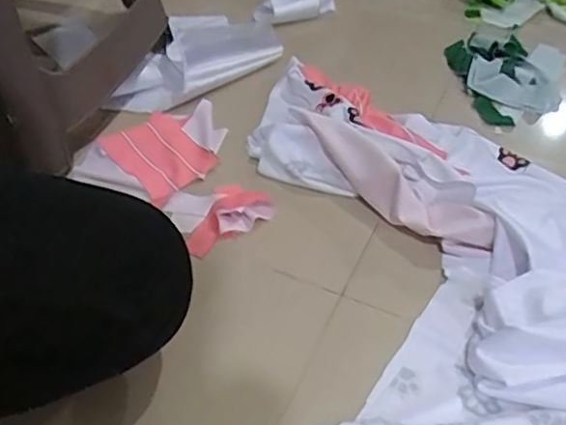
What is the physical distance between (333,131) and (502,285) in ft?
0.789

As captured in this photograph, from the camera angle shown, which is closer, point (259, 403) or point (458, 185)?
point (259, 403)

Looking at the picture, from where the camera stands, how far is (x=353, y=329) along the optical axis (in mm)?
582

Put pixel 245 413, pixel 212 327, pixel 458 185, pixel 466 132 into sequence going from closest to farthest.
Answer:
pixel 245 413, pixel 212 327, pixel 458 185, pixel 466 132

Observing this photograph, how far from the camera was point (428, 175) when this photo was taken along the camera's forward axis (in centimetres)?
66.4

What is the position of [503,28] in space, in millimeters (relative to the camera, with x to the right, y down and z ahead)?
(313, -261, 899)

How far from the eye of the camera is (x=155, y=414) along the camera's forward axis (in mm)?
520

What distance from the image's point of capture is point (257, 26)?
3.025ft

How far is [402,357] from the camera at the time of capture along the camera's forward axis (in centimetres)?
55.8

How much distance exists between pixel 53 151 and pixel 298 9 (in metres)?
0.448

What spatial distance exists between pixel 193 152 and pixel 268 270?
0.191 m

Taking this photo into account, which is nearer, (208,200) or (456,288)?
(456,288)

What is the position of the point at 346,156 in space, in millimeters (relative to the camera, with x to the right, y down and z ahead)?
(68, -60, 679)

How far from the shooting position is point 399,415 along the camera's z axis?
50.9cm

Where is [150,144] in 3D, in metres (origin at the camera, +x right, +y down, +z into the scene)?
(-0.155, -0.080, 0.742)

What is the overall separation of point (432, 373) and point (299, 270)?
15.8cm

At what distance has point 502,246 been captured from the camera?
1.991 feet

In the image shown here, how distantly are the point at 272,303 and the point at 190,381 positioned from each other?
0.352 ft

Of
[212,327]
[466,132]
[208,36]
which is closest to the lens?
[212,327]

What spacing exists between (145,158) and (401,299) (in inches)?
13.09

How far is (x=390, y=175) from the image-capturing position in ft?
2.109

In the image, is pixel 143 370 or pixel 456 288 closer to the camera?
pixel 143 370

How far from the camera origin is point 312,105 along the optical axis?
0.766 m
